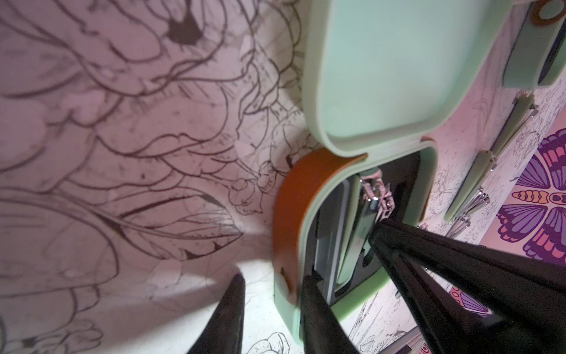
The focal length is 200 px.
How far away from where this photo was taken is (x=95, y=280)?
2.46 inches

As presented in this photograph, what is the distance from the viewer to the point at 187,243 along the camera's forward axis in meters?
0.07

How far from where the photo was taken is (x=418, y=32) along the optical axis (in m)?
0.07

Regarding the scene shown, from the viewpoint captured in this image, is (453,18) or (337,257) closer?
(453,18)

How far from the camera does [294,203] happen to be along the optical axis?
80mm

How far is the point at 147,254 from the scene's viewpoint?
0.07m

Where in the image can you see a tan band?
(291, 215)

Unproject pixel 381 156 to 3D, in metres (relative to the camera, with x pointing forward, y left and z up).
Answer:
(0.083, -0.046, 0.007)

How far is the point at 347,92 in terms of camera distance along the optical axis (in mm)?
70

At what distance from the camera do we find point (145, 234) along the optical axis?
0.07 m

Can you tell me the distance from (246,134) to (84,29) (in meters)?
0.04

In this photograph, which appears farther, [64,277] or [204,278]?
[204,278]

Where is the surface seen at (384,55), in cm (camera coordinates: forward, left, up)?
(6.5, -3.7, 3.7)

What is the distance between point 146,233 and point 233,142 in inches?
1.58

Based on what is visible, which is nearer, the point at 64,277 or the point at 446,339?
the point at 64,277

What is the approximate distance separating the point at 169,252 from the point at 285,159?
55mm

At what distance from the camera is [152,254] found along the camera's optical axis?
0.226ft
